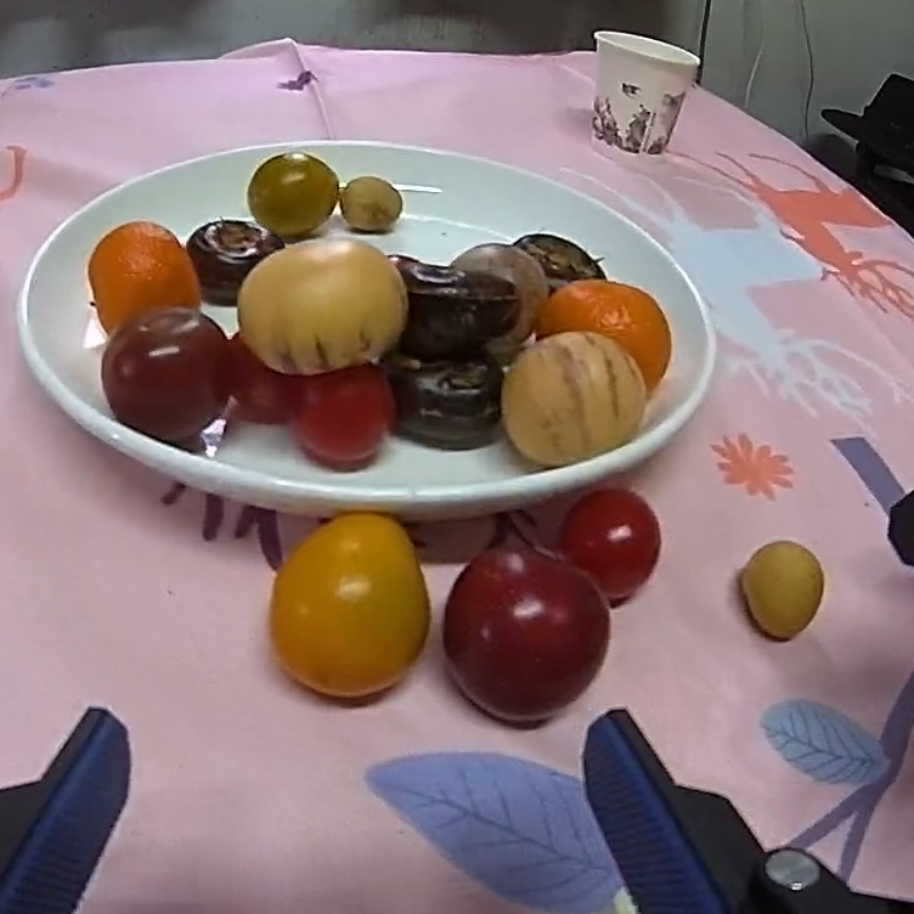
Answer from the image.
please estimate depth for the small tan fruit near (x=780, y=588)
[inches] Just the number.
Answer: 7.3
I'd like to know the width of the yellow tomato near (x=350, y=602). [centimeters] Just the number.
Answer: 3.7
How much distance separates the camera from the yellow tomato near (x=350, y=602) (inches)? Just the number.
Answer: 6.4
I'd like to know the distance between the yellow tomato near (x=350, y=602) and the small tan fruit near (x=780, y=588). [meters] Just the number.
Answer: 0.124
